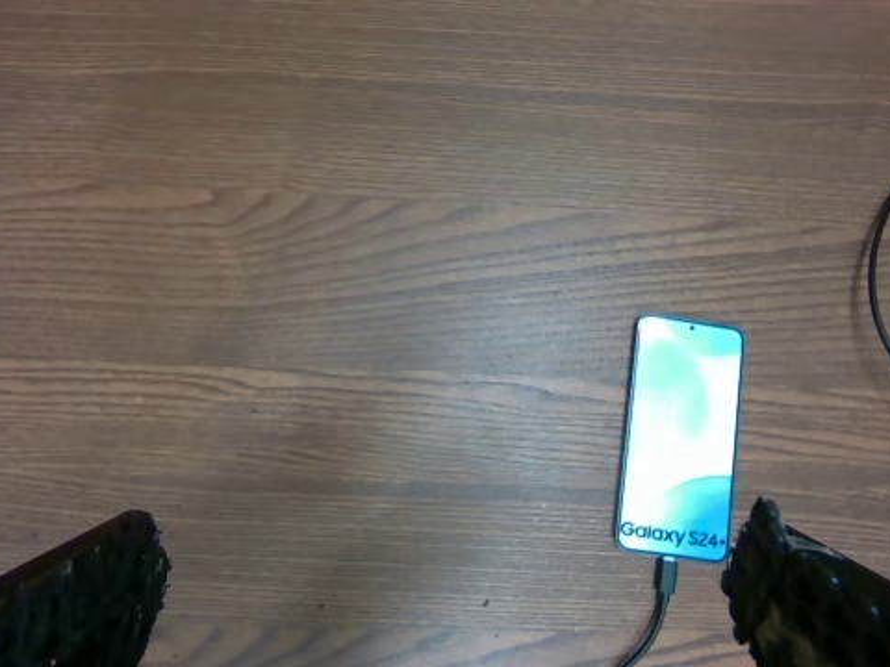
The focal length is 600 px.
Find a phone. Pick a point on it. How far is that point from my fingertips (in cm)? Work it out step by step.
Where the fingertips would meet: pixel (451, 547), depth ≈ 9.5 cm
Phone: pixel (675, 491), depth ≈ 39.5 cm
Ahead = object depth − fingertip depth = 39.5 − 9.5 = 30.0 cm
Right of the fingertips ≈ 14.4 cm
Down from the fingertips ≈ 7.0 cm
Distance = √(ahead² + right² + down²) = √(30.0² + 14.4² + 7.0²) = 34.0 cm
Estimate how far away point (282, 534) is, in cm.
38.1
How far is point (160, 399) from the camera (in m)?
0.389
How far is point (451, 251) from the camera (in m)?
0.418
